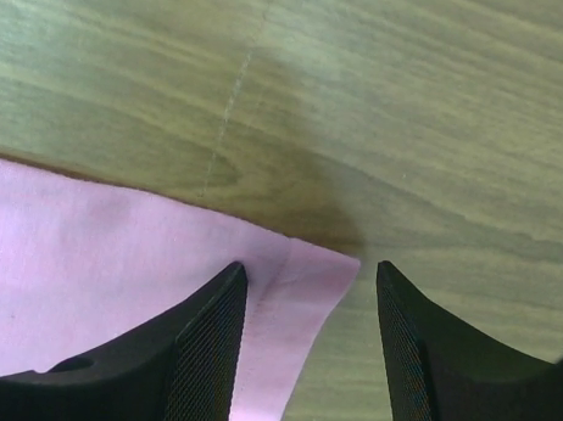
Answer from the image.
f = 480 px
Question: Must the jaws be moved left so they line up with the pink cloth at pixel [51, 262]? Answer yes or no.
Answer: Yes.

